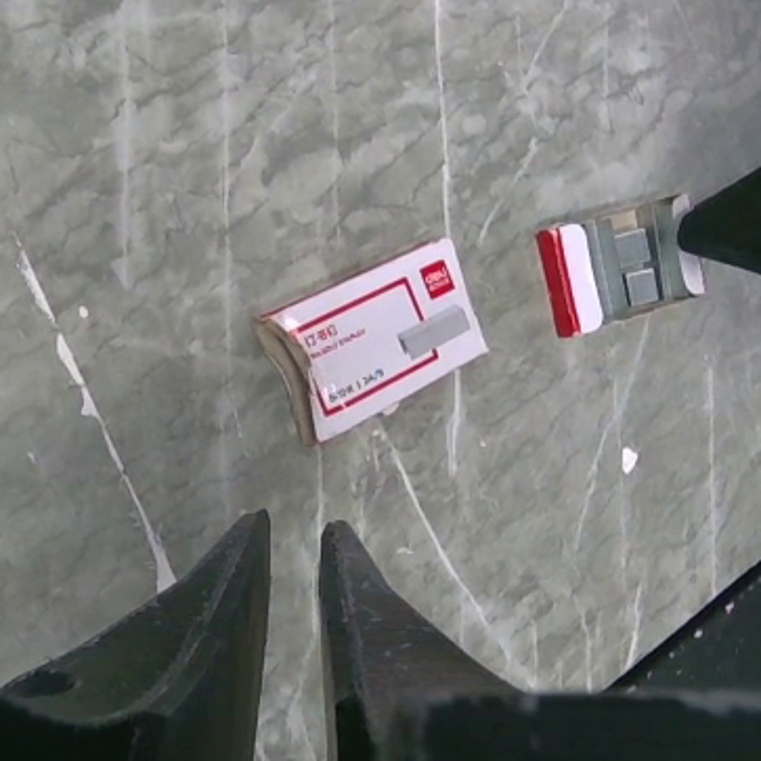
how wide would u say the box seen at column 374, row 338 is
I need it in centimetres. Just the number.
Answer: 3.8
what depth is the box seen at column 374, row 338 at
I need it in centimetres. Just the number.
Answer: 24.0
